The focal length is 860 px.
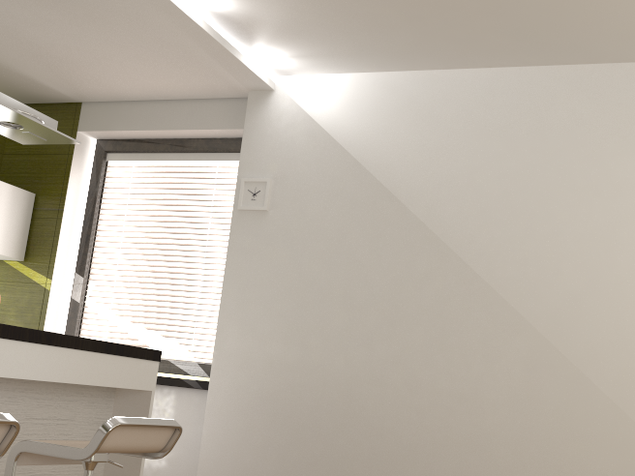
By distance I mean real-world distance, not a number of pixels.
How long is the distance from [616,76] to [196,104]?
2.43 meters

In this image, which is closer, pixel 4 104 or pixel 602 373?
pixel 4 104

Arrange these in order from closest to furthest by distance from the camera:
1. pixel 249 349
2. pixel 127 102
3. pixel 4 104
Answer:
1. pixel 4 104
2. pixel 249 349
3. pixel 127 102

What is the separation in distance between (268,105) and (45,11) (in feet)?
4.18

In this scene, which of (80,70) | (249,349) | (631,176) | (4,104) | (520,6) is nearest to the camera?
(4,104)

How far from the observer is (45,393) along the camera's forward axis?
376cm

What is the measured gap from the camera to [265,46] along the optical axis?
14.8 feet

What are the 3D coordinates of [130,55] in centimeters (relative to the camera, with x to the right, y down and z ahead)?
(-99, -97, 463)

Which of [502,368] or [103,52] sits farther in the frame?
[103,52]

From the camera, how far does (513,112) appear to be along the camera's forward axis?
14.1 ft

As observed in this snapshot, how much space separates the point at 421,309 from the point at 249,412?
1.07m

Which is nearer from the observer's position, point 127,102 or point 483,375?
point 483,375

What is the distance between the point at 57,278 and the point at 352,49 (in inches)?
93.2

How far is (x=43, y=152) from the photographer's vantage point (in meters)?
5.58

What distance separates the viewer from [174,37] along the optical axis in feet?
14.1

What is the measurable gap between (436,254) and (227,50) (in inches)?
58.1

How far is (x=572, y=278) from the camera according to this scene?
401 centimetres

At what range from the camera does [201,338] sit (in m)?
5.07

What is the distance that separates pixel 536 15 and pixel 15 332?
2.55 metres

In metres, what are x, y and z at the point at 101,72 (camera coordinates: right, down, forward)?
(-1.22, -0.94, 4.93)

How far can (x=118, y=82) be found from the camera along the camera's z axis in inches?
200

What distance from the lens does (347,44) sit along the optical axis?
14.2ft

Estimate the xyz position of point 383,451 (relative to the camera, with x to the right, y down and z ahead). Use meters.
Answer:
(0.33, 1.05, 4.18)
